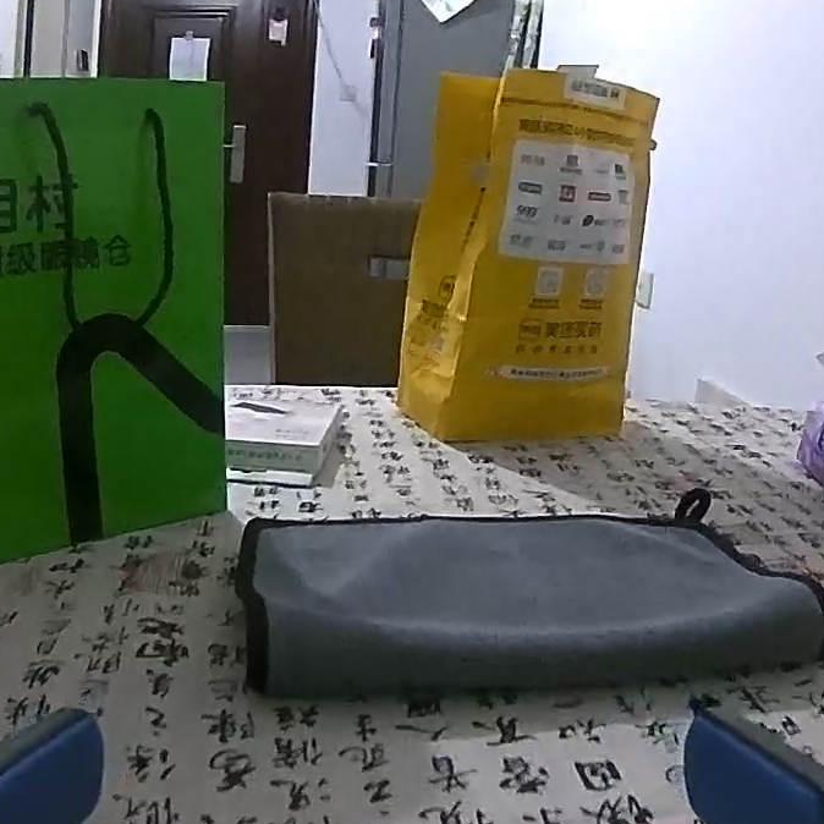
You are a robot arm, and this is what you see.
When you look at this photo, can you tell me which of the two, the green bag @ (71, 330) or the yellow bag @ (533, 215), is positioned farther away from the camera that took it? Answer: the yellow bag
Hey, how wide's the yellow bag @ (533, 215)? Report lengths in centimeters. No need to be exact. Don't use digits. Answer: nineteen centimetres
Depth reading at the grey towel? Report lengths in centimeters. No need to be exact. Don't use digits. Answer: forty-three centimetres
